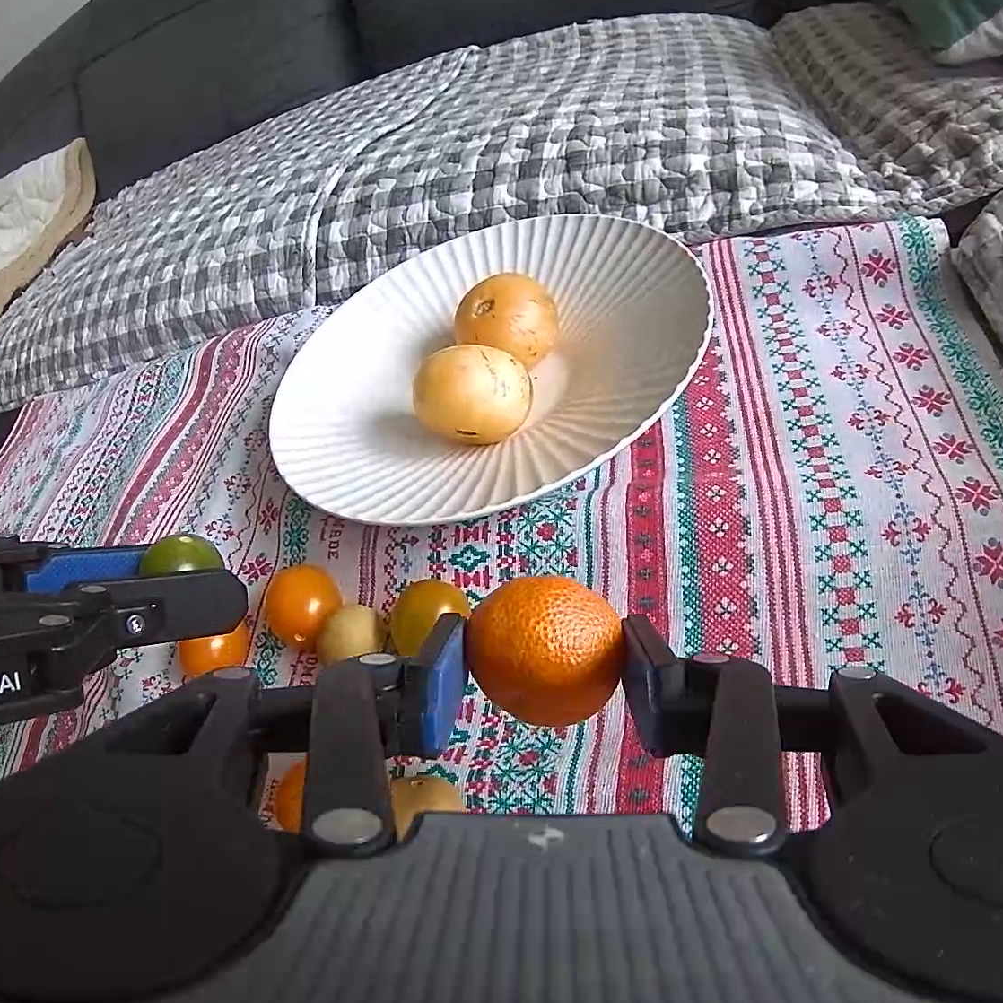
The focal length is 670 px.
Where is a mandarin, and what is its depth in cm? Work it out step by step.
Location: (545, 641)
Opposite edges: (544, 576), (544, 725)
Apparent size = 725 - 576 = 149 px
Real size ≈ 2.9 cm
Distance from the camera = focal length * real size / apparent size = 670 * 2.9 / 149 = 13.0 cm
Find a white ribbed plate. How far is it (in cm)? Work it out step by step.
Location: (351, 447)
Opposite edges: (275, 463), (704, 277)
Apparent size = sqrt((704 - 275)^2 + (463 - 277)^2) = 468 px
Real size ≈ 20.4 cm
Distance from the camera = focal length * real size / apparent size = 670 * 20.4 / 468 = 29.2 cm
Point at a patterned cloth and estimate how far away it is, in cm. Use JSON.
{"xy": [850, 492], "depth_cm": 22.1}
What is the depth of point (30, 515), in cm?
40.0
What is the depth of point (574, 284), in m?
0.334
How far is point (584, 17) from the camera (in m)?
0.669
